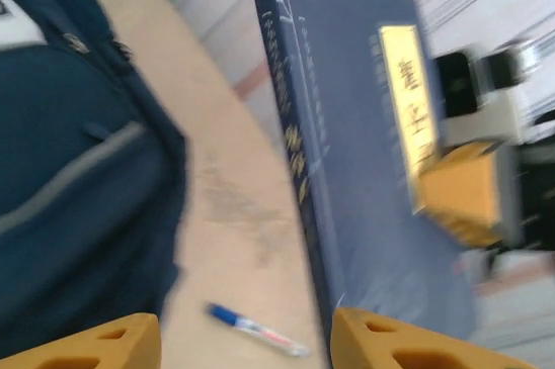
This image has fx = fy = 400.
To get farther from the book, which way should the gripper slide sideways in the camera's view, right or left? left
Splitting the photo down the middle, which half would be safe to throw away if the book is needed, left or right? left
